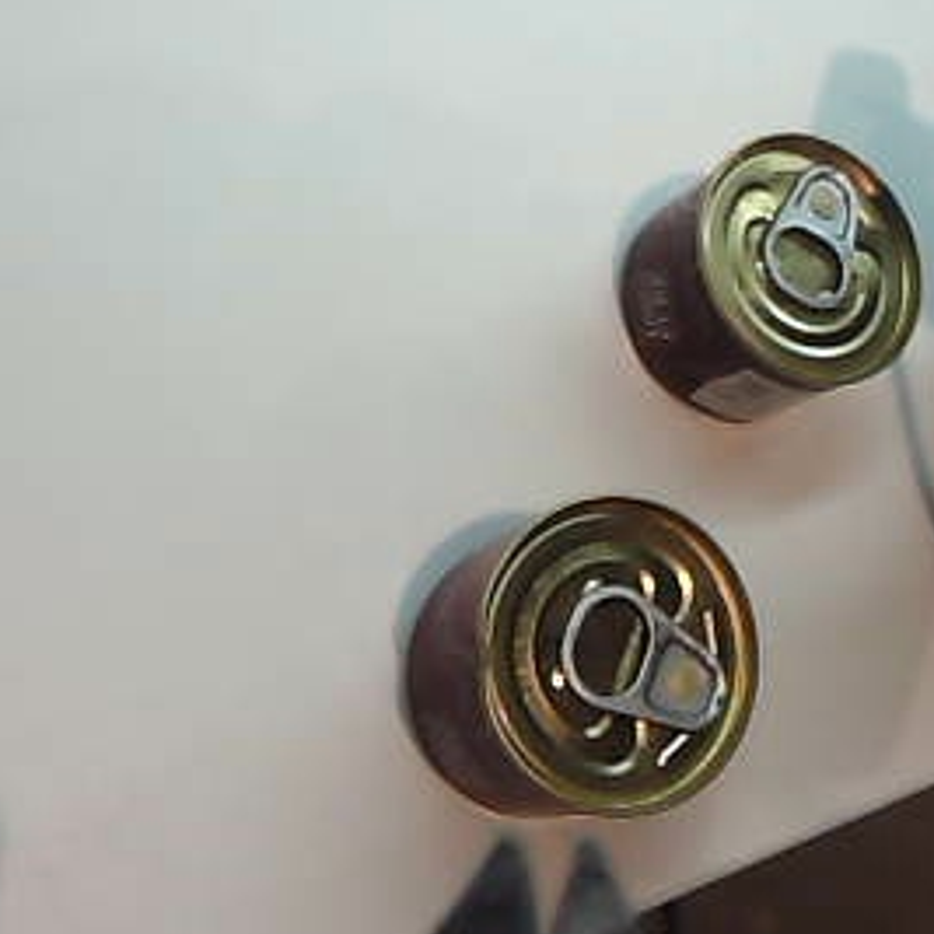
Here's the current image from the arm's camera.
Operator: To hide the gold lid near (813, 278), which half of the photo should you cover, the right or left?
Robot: right
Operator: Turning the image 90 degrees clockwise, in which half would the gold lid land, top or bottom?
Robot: bottom
